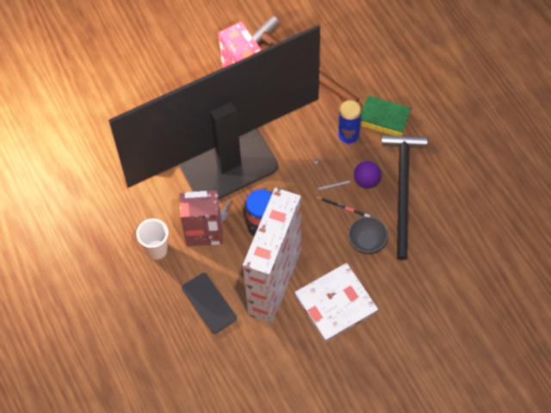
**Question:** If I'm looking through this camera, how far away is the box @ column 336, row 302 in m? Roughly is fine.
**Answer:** 3.0

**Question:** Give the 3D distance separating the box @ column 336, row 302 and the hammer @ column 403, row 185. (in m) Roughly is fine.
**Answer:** 0.3

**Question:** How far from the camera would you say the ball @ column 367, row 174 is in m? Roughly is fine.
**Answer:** 3.1

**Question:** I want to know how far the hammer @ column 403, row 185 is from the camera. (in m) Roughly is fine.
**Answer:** 3.1

